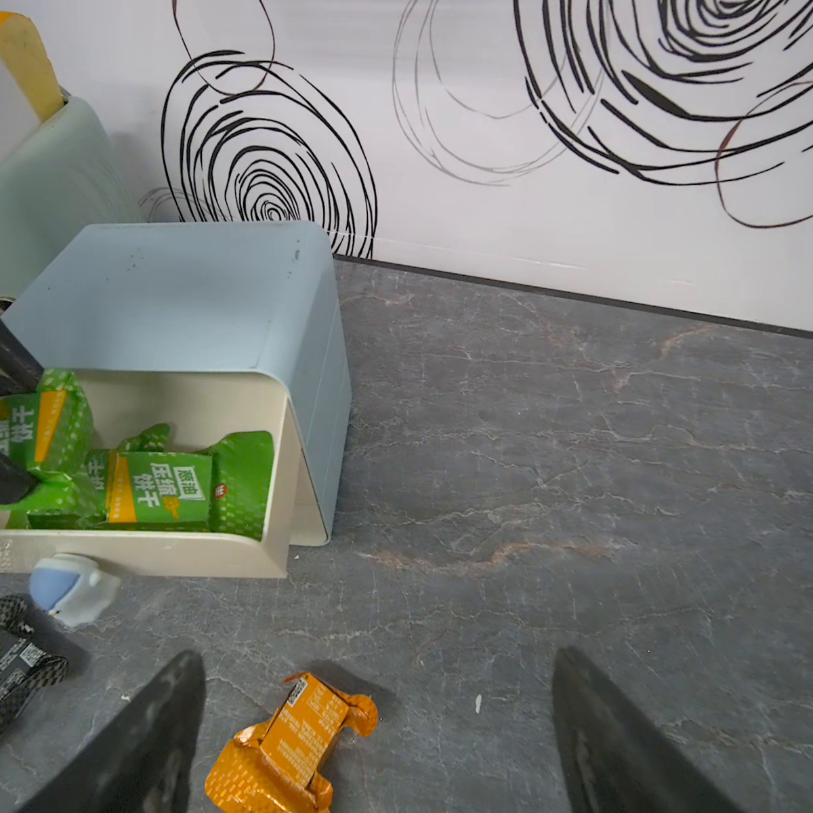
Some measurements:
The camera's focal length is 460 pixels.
Does the pale blue chest at (194,297) come after or before the image centre in a left-to-right scan? Return JSON.
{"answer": "before"}

Which side should I shove the pale blue chest at (194,297) from, left or right, so it slides out of the frame across the closer side edge? Return JSON.
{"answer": "right"}

Hand placement for shoving the orange packet at (292,747) away from the gripper: right or left side of it, from the camera's view? Return JSON.
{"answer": "right"}

Which of the pale blue chest at (194,297) or the orange packet at (292,747) would a wiper moving upward from the image's bottom border reach sooner? Return JSON.
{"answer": "the orange packet"}

